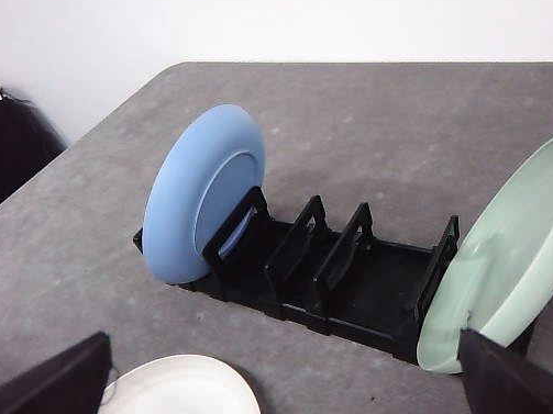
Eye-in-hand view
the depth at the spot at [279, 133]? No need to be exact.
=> approximately 76 centimetres
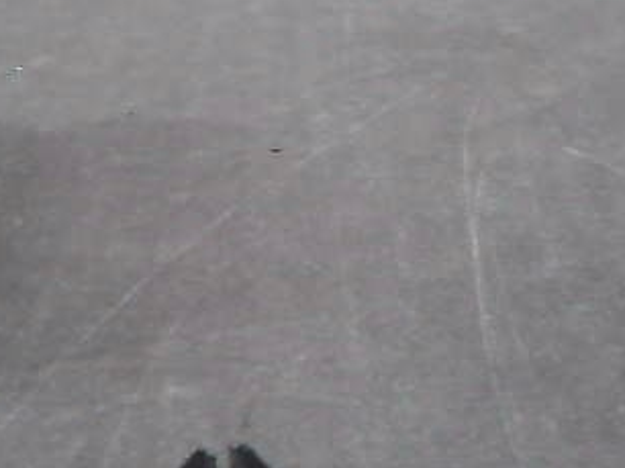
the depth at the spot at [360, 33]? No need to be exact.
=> approximately 60 centimetres
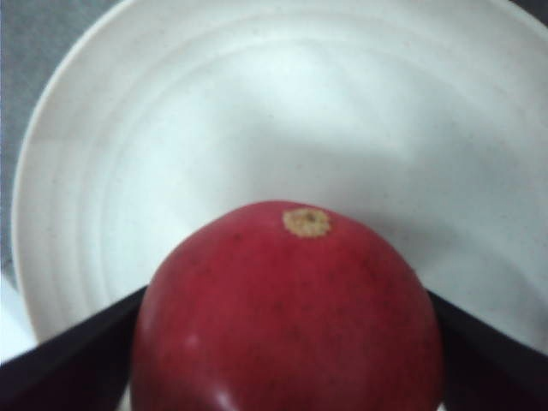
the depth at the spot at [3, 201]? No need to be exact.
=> approximately 17 centimetres
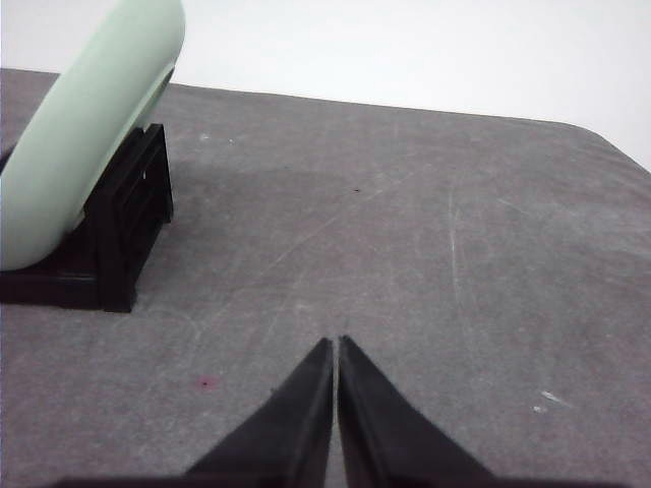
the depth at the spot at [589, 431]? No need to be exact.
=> approximately 25 centimetres
